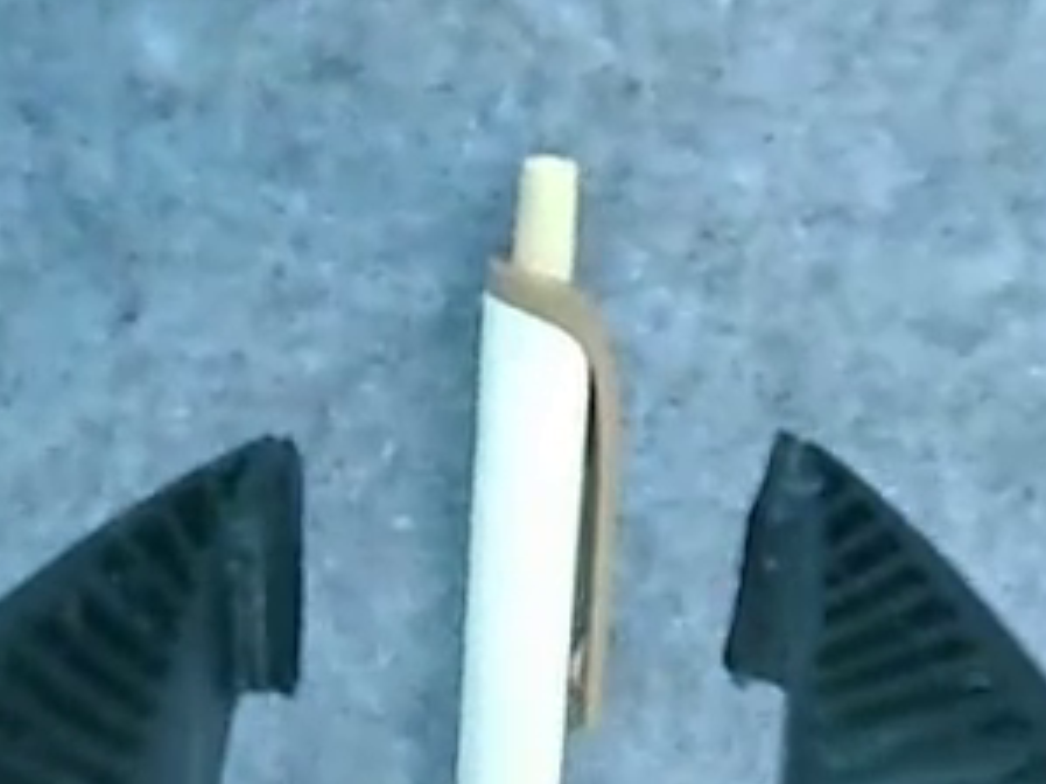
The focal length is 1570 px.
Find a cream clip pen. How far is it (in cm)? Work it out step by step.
Position in the image: (526, 698)
Edges: (465, 589), (605, 597)
Size in the image = √((605 − 465)² + (597 − 589)²) = 140 px
Real size ≈ 1.4 cm
Depth = focal length × real size ÷ size in the image = 1570 × 1.4 ÷ 140 = 15.7 cm
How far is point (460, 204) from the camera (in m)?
0.15
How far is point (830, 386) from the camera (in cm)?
15.6
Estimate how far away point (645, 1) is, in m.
0.15
